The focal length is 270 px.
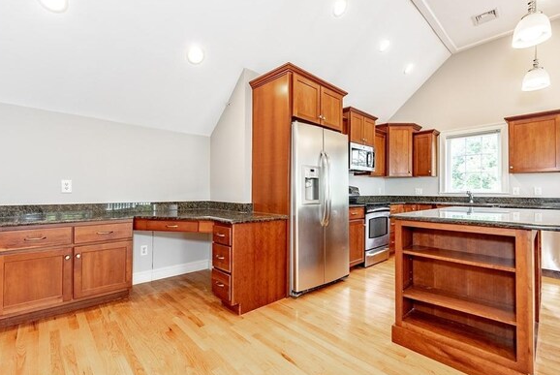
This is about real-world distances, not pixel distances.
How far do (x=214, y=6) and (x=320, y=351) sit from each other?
9.81ft

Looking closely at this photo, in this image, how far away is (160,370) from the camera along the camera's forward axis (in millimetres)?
1607

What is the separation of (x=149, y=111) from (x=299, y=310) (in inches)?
106

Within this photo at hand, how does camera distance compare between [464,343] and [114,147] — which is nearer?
[464,343]

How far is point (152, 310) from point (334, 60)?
3.68m

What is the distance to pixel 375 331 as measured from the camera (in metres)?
2.07

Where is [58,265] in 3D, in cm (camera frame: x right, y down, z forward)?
(-186, 65, 224)

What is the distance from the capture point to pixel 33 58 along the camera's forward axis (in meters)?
2.28

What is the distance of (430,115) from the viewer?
5.09 metres

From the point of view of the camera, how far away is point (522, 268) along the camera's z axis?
4.76ft

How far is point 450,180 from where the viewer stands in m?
4.90

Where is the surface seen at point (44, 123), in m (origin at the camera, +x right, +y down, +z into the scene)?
(-2.29, -0.62, 2.60)

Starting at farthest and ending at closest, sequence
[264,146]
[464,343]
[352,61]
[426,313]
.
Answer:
[352,61] → [264,146] → [426,313] → [464,343]

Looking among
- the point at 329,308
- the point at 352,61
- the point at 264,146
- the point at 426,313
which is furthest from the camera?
the point at 352,61

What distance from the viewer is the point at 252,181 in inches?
122

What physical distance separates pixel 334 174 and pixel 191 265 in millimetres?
2233

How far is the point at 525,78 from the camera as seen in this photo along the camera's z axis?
2.87 m

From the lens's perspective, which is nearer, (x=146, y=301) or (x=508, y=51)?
(x=146, y=301)

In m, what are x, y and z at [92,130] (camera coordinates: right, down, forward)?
(-2.00, -0.61, 2.85)

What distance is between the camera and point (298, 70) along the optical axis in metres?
2.71

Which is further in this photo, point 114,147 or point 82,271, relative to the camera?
point 114,147

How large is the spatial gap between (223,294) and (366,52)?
374 centimetres

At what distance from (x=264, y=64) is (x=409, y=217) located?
7.86 feet
